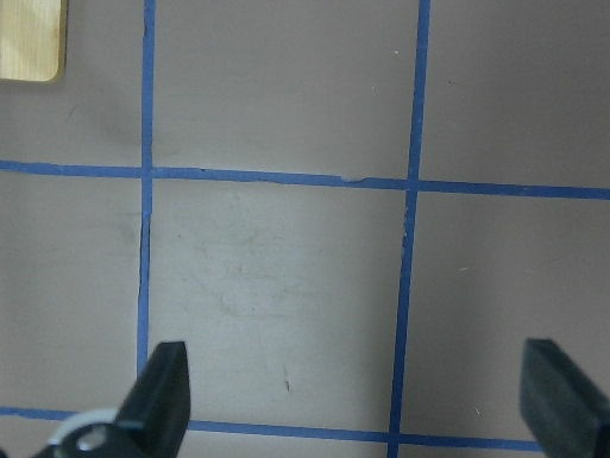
Operator: Where along the depth axis is the point at (219, 95), counting from the camera (cm)? Number only.
Robot: 48.7
Operator: Distance of the point at (13, 269) relative to the point at (477, 400) (cm)? Number only.
Robot: 43.9
Operator: How far does the camera sit from the point at (477, 400) (cm)? Number only.
Robot: 49.9
Operator: Quick one: depth of the point at (13, 269) (cm)? Number only.
Robot: 50.6
Operator: between the point at (566, 376) and the point at (460, 246) which is further from camera
Robot: point at (460, 246)
Operator: Now find how far the point at (219, 95) is from the point at (566, 376). Give it in cm. Number only.
Robot: 41.5
Operator: What's the distance to the point at (563, 168) from the camera position (cm)? Number only.
Robot: 48.1
Operator: How far off is the point at (221, 175) from whoever took this picture (cm)? Number only.
Robot: 49.2
